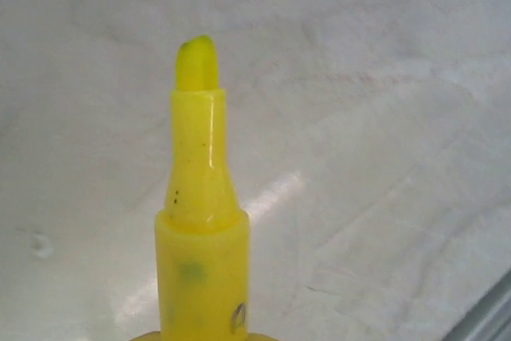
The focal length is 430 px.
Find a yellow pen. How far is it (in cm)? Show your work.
Pixel: (201, 225)
Edges: (157, 246), (247, 246)
Apparent span = 247 - 157 = 90 px
Real span ≈ 1.4 cm
Depth = focal length · real span / apparent span = 430 · 1.4 / 90 = 6.7 cm
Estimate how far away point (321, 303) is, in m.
0.187
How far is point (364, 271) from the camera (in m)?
0.195
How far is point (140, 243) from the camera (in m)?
0.151
